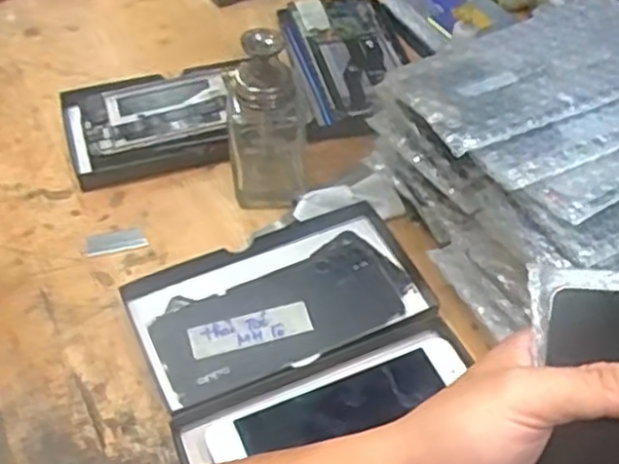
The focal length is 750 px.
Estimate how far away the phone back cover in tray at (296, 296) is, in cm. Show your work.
Edges: (143, 350), (403, 252)
Actual size ≈ 18.1 cm
Size in pixels = √((403 − 143)² + (350 − 252)²) = 278 px
Distance from the camera = focal length × actual size ÷ size in pixels = 750 × 18.1 ÷ 278 = 48.8 cm
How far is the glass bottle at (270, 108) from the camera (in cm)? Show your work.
Edges: (259, 28), (272, 208)
Actual size ≈ 12.5 cm
Size in pixels = √((272 − 259)² + (208 − 28)²) = 180 px
Distance from the camera = focal length × actual size ÷ size in pixels = 750 × 12.5 ÷ 180 = 52.1 cm
